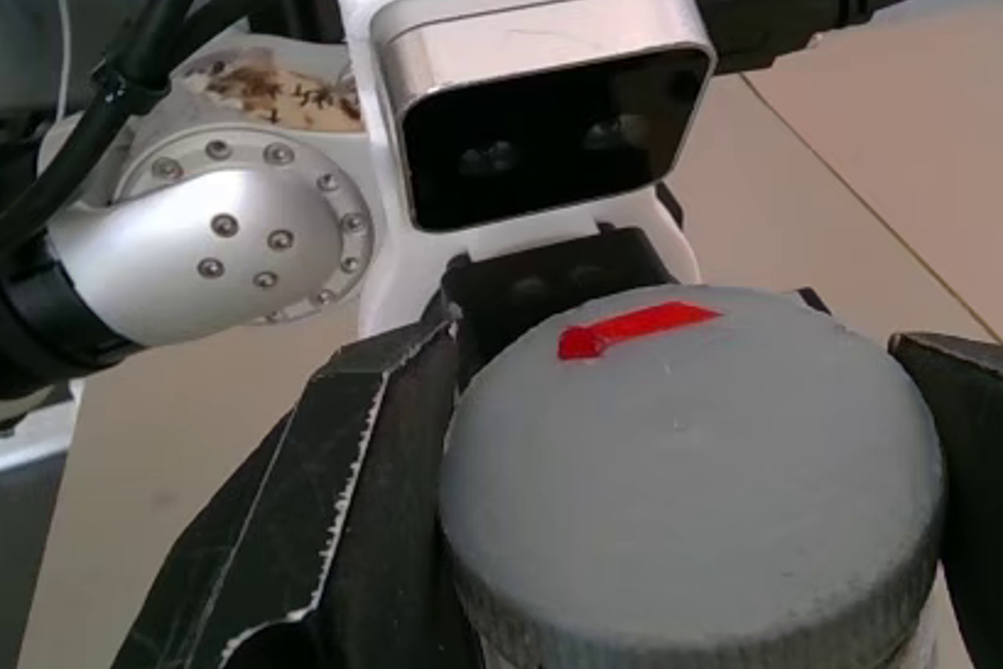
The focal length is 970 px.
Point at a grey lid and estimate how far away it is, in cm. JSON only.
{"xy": [695, 513], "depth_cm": 8.1}
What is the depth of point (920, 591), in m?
0.08
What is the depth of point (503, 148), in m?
0.13
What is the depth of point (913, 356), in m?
0.10
